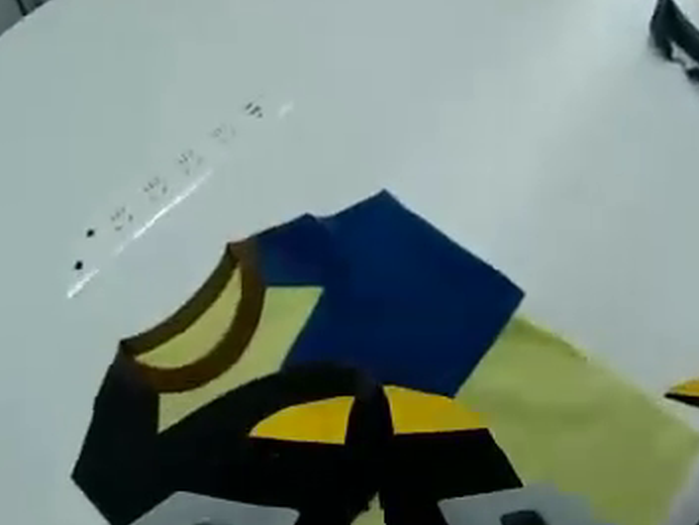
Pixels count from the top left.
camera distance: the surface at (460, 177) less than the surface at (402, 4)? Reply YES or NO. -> YES
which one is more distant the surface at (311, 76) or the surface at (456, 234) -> Of the surface at (311, 76) and the surface at (456, 234), the more distant from the viewpoint is the surface at (311, 76).
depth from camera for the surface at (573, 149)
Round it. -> Seen from the camera, the surface at (573, 149) lies at a depth of 38 cm.
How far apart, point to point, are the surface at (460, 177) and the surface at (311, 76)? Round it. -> The real-world distance between the surface at (460, 177) and the surface at (311, 76) is approximately 19 cm.
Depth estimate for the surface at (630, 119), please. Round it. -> The depth of the surface at (630, 119) is 40 cm.
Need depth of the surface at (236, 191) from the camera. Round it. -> Measured from the camera, the surface at (236, 191) is 35 cm away.
